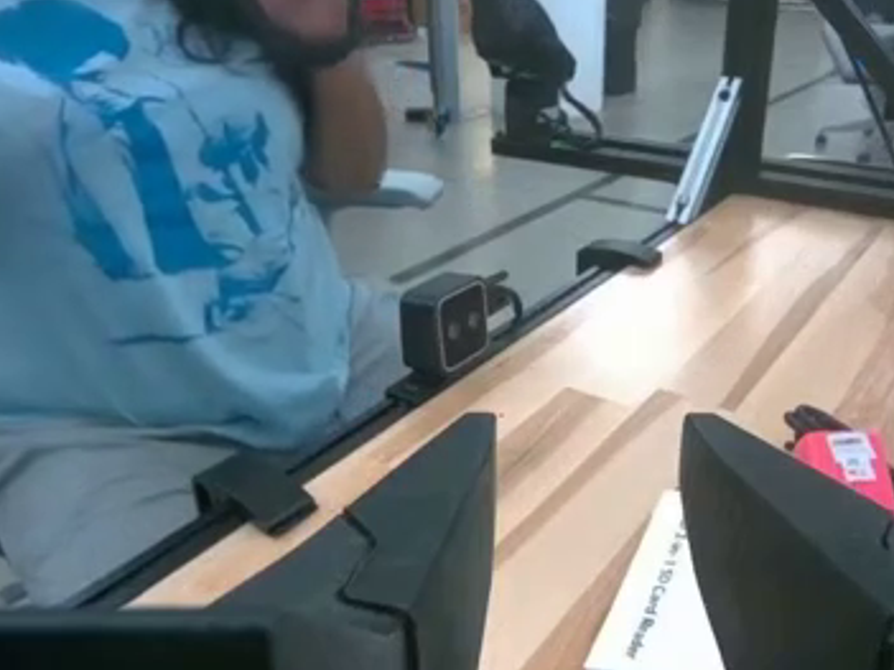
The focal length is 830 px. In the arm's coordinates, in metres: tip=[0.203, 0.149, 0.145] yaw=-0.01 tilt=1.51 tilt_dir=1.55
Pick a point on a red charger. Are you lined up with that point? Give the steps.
Red charger: pixel (846, 457)
Where the gripper would land if it went straight down: below the picture
Gap right in the picture: about 0.126 m
Gap up in the picture: about 0.182 m
Picture right, in the arm's axes = (cos(yaw), sin(yaw)) = (cos(-0.01), sin(-0.01)) = (1.000, -0.010)
Picture up, in the arm's axes = (-sin(yaw), cos(yaw)) = (0.010, 1.000)
Move = gap right * picture right + gap up * picture up = 0.126 * (1.000, -0.010) + 0.182 * (0.010, 1.000) = (0.128, 0.181) m
Target = tip + move = (0.203, 0.149) + (0.128, 0.181) = (0.331, 0.330) m
Distance to move = sqrt(0.128^2 + 0.181^2) = 0.222 m
Lined up (within 0.02 m)? 0.222 >= 0.02, so no
